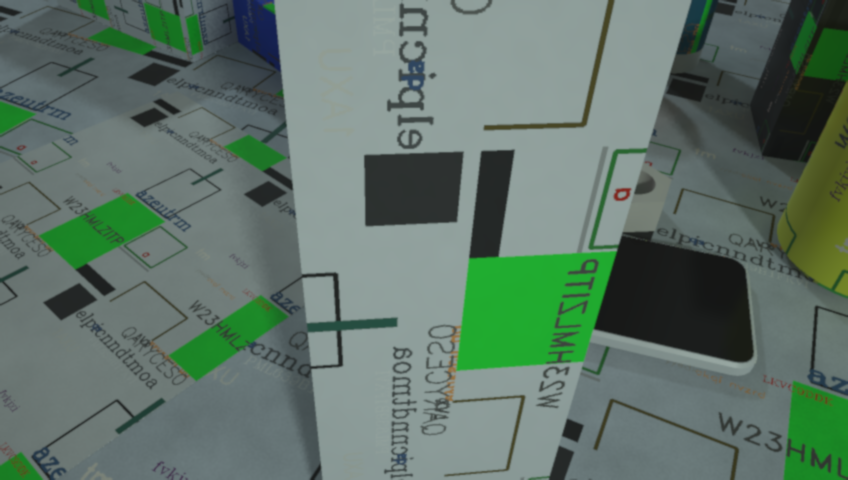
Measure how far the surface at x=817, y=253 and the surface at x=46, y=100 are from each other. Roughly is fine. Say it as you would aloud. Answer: Forty-six centimetres
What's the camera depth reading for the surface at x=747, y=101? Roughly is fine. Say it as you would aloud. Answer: Forty-nine centimetres
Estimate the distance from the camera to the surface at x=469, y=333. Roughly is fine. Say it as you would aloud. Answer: Seventeen centimetres
